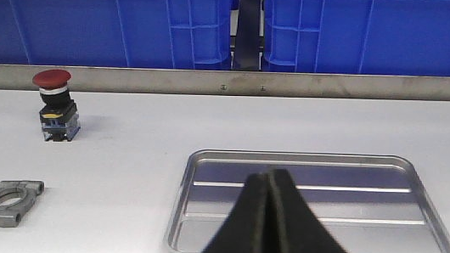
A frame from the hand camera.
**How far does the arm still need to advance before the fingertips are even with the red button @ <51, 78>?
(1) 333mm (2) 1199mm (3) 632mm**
(1)

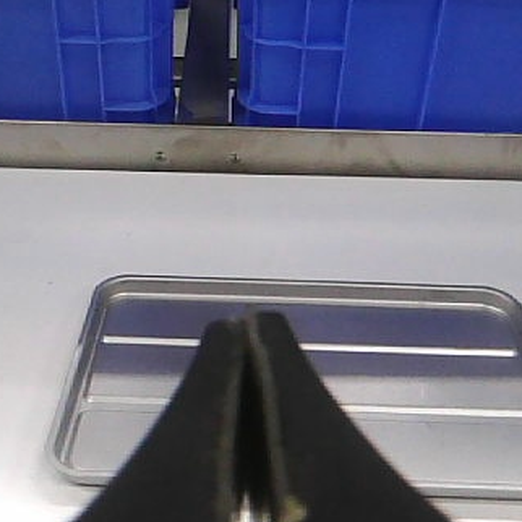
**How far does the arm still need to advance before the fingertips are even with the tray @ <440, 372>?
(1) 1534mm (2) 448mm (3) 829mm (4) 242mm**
(4)

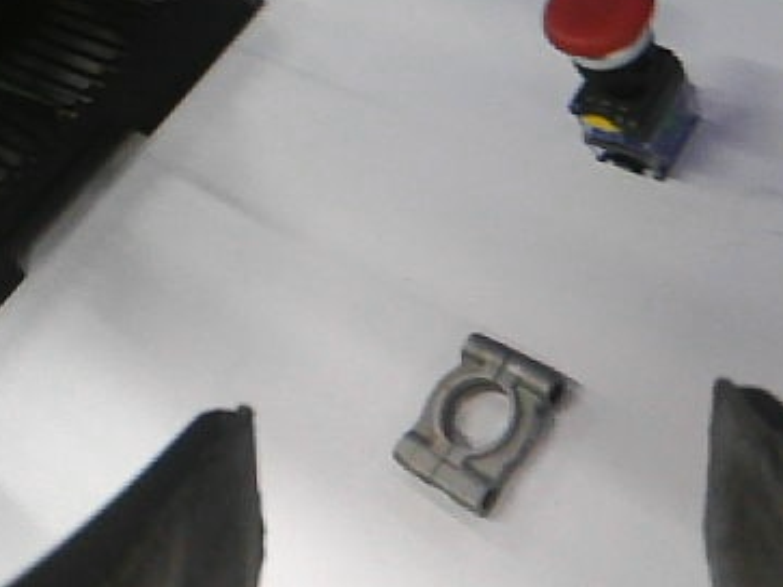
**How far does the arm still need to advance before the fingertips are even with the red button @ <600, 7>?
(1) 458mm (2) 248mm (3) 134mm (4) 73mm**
(2)

